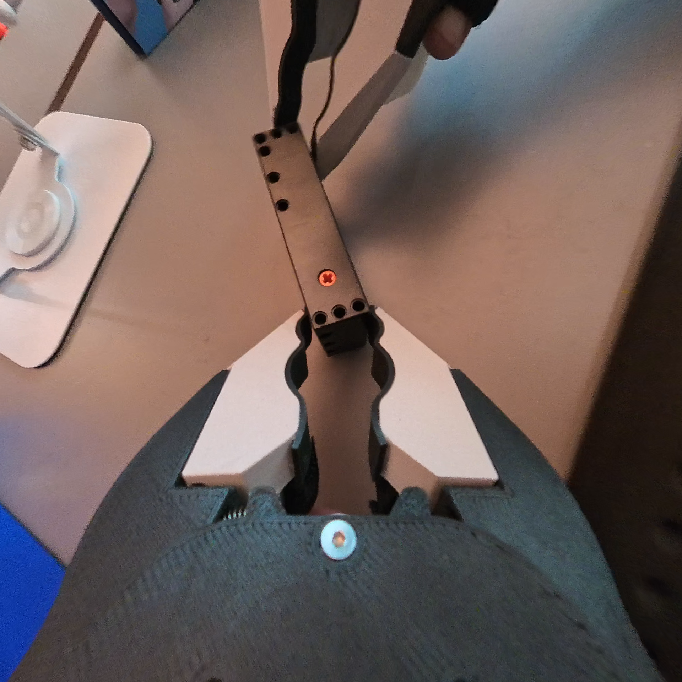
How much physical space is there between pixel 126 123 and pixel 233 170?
5.15 inches

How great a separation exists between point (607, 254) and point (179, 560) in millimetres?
203

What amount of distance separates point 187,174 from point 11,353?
0.211m

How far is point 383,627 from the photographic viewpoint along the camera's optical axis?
40 mm

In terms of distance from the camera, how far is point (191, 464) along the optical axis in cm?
6.5

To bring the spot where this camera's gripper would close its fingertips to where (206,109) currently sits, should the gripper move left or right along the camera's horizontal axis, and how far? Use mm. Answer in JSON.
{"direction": "left", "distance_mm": 111}

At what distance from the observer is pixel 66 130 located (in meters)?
0.275

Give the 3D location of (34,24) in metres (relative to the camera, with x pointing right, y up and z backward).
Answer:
(-0.360, 0.372, -0.336)

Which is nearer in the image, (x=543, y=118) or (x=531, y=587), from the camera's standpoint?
(x=531, y=587)

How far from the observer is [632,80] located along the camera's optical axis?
0.154 meters

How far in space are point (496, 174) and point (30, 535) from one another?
15.55 inches

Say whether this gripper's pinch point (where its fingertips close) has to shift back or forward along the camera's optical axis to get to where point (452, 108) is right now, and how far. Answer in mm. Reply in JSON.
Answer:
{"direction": "forward", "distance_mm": 27}

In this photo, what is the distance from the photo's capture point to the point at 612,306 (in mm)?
139

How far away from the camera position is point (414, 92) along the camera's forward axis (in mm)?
188

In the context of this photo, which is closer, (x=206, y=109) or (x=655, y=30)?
(x=655, y=30)

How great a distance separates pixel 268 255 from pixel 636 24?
24.5cm

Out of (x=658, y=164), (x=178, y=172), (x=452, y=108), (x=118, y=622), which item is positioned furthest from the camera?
(x=178, y=172)

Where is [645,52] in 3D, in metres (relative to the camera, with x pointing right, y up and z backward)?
(0.164, 0.155, -0.154)

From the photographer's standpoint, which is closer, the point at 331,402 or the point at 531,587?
the point at 531,587

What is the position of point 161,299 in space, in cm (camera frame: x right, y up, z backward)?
(-13.4, 3.1, -21.4)

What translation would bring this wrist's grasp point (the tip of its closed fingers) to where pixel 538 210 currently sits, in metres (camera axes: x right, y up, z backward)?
(0.107, 0.055, -0.004)

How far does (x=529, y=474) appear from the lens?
0.207 feet

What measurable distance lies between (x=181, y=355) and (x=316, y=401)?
0.345 ft

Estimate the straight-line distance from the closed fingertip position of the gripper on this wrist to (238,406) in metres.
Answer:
0.085

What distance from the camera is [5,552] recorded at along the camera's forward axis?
0.605ft

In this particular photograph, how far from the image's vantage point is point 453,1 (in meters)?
0.104

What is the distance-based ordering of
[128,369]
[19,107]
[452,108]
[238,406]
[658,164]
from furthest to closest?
1. [19,107]
2. [128,369]
3. [452,108]
4. [658,164]
5. [238,406]
